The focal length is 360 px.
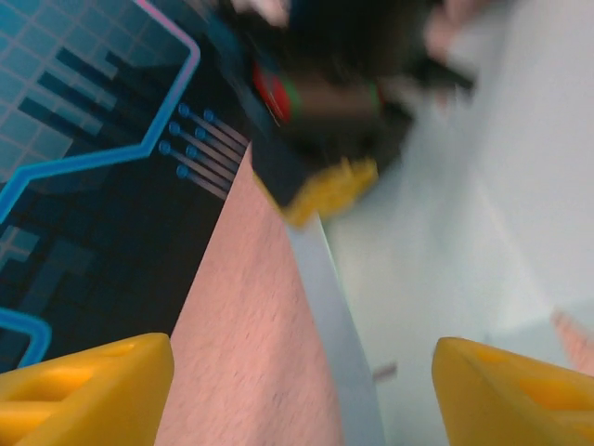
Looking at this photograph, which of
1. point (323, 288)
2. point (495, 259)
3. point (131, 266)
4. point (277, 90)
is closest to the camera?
point (277, 90)

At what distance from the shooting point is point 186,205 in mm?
560

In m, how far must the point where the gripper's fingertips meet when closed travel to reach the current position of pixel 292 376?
0.25

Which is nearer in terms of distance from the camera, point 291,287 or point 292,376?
point 292,376

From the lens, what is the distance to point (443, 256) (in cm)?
26.1

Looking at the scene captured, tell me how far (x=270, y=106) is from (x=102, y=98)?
0.48 metres

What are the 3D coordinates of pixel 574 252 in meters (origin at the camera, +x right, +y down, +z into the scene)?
(0.160, 0.017, 0.205)

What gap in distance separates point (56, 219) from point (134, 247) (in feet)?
0.33

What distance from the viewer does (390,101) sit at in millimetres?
139

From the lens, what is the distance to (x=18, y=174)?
16.75 inches

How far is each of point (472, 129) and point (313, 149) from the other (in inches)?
8.38

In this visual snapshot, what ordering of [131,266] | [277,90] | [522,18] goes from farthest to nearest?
1. [131,266]
2. [522,18]
3. [277,90]

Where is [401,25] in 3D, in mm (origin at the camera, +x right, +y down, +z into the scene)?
(35, -66, 120)

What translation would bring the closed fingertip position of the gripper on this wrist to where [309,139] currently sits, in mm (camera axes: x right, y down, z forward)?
(3, -64, 36)

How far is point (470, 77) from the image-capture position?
0.511ft

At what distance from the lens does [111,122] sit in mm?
502

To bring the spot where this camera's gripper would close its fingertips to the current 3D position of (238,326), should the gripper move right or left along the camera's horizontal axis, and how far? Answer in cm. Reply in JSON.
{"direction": "left", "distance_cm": 6.7}

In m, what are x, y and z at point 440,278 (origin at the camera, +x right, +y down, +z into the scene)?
(0.101, 0.039, 0.254)

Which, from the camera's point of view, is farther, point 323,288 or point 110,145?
point 110,145

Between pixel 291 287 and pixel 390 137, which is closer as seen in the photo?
pixel 390 137

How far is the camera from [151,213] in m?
0.52

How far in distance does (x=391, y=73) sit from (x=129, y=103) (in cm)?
49.2

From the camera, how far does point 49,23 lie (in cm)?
46.3

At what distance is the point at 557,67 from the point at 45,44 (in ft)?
1.85

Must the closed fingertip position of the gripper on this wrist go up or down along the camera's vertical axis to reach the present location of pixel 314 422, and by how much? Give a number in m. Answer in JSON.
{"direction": "down", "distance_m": 0.122}

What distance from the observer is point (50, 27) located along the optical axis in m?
0.46

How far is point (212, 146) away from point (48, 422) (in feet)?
1.89
